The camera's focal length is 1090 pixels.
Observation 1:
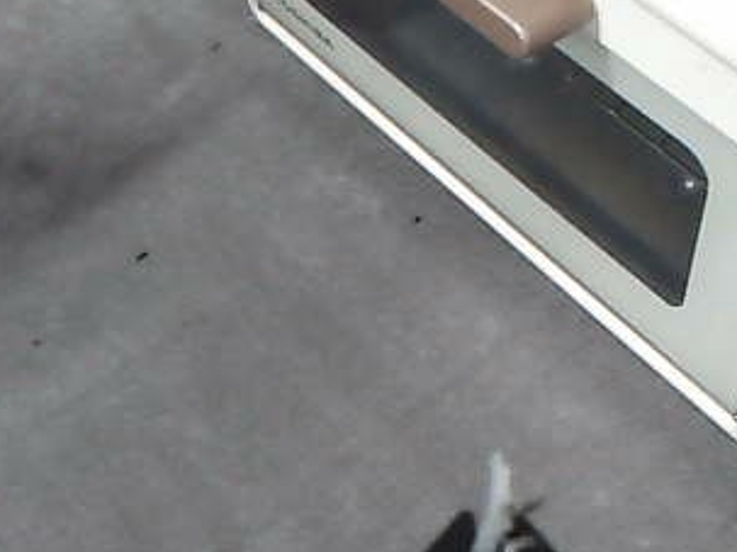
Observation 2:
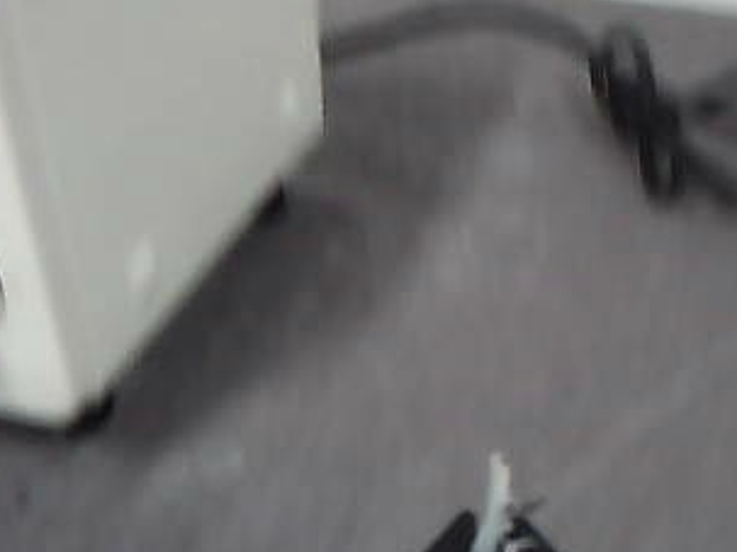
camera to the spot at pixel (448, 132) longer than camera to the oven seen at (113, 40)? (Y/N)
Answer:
Y
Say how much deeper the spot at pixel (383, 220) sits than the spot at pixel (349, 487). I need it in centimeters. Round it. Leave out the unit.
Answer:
13
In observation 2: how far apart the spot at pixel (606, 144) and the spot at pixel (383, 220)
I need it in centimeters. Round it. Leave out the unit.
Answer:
13
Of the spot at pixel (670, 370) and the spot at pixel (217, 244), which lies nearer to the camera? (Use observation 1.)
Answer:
spot at pixel (670, 370)
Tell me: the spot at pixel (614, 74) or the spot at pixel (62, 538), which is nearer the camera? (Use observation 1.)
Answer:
spot at pixel (614, 74)
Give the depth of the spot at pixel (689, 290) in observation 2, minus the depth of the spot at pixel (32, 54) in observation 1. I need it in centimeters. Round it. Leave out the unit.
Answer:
-14
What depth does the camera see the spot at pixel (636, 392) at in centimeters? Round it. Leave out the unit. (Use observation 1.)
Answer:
44
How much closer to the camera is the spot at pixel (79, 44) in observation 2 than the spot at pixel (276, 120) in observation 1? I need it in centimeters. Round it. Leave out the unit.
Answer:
23
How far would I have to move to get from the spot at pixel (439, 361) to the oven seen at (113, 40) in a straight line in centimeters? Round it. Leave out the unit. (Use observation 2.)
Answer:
16
